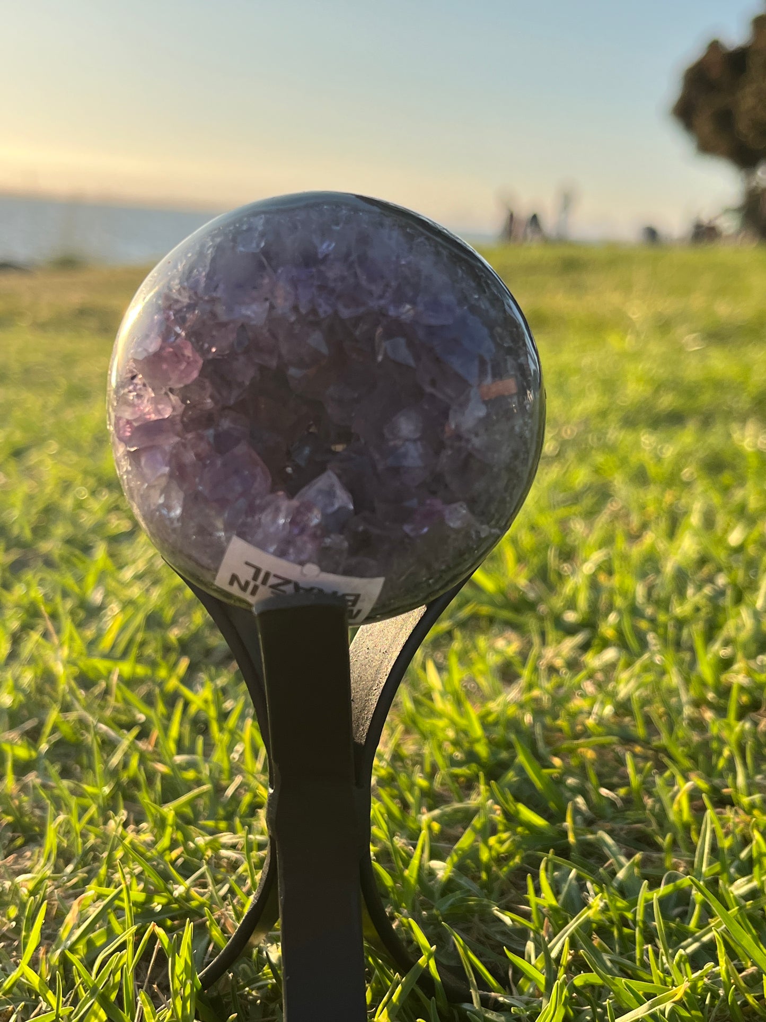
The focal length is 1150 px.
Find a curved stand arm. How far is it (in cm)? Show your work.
Pixel: (280, 712)
Endpoints: (317, 601), (320, 1018)
Size in the image = √((320 - 317)² + (1018 - 601)²) = 417 px
Actual size ≈ 7.6 cm
Depth = focal length × actual size / size in the image = 1150 × 7.6 / 417 = 21.0 cm
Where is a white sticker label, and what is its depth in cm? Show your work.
Pixel: (291, 578)
Endpoints: (222, 564), (377, 597)
Size in the image = √((377 - 222)² + (597 - 564)²) = 158 px
Actual size ≈ 2.6 cm
Depth = focal length × actual size / size in the image = 1150 × 2.6 / 158 = 18.9 cm
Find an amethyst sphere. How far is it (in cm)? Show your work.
Pixel: (326, 404)
Endpoints: (111, 364), (537, 444)
Size in the image = √((537 - 111)² + (444 - 364)²) = 433 px
Actual size ≈ 7.1 cm
Depth = focal length × actual size / size in the image = 1150 × 7.1 / 433 = 18.9 cm
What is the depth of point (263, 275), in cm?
18.9
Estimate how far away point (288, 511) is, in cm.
18.7
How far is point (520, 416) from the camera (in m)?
0.20
